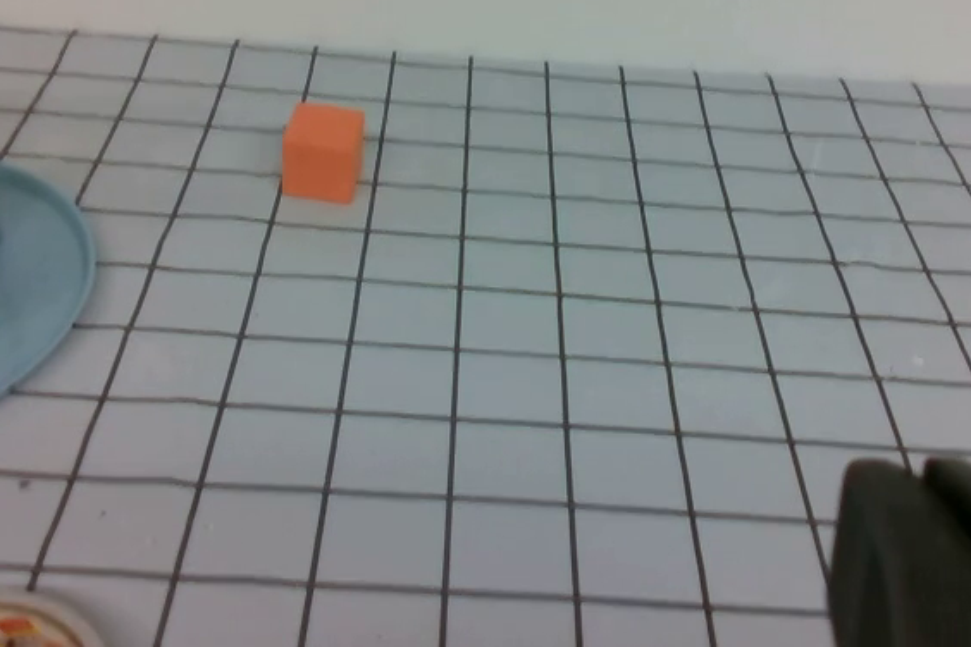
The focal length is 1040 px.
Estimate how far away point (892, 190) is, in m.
0.59
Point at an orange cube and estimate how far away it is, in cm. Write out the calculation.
Position in the image: (324, 135)
Endpoints: (315, 197), (328, 105)
Apparent size = sqrt((328 - 315)**2 + (197 - 105)**2) = 93 px
Physical size ~ 4.8 cm
Distance from the camera = focal length * physical size / apparent size = 1040 * 4.8 / 93 = 53.7 cm
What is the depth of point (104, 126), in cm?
56.5
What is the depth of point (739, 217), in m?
0.56
